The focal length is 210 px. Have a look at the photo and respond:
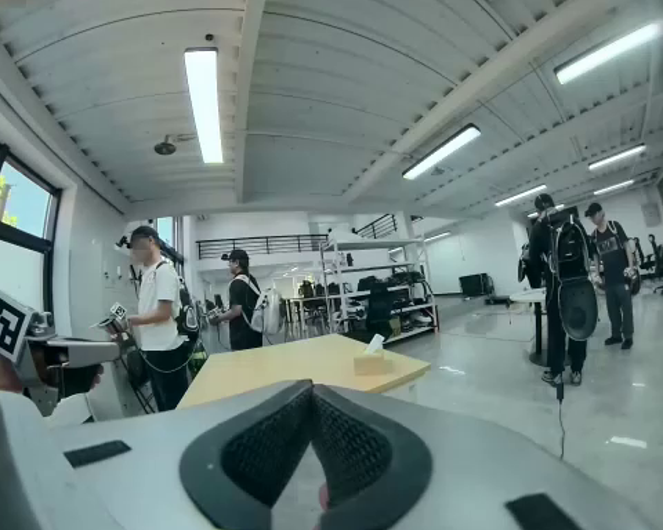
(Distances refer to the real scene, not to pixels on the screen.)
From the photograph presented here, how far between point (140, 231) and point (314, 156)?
2.165 m

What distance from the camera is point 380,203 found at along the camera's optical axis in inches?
165.34

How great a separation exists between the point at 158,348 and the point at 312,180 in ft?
9.695

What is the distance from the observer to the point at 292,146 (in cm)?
230.4

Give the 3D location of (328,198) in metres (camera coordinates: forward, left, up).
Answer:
(3.708, 0.056, 1.210)

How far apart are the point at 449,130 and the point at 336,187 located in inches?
75.79

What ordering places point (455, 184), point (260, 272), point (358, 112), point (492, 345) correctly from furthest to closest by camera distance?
point (260, 272) → point (455, 184) → point (492, 345) → point (358, 112)

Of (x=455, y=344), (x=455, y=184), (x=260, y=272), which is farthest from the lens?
(x=260, y=272)

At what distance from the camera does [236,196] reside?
2.820 m

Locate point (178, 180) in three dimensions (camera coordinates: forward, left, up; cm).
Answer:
(236.2, 204.5, 119.8)

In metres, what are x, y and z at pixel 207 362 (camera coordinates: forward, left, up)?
(1.087, 0.765, -0.596)

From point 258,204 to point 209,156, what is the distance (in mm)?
1505

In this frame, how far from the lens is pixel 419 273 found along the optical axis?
3.693 metres

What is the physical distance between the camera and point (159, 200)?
8.516 feet

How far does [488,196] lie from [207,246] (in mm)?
7001

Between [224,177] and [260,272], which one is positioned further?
[260,272]

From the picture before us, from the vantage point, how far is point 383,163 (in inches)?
108.14

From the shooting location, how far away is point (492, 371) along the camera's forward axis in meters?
1.741

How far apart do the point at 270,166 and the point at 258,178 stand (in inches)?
12.60

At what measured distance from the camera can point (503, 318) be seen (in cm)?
335.9

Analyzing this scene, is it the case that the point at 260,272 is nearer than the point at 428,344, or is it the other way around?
the point at 428,344

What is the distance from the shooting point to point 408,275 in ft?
11.819

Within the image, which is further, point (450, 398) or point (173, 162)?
point (173, 162)
